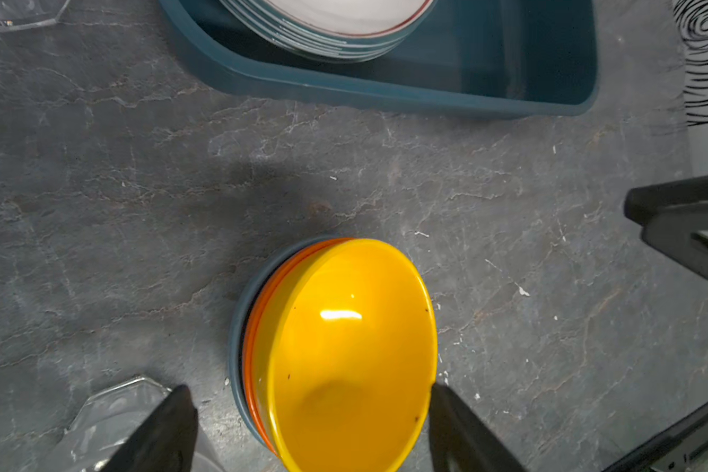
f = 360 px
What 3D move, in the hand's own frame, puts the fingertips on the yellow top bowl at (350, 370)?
Right 1.0 inches, then down 4.0 inches, then forward 3.6 inches.
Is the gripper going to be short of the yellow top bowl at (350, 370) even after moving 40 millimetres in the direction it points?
Yes.
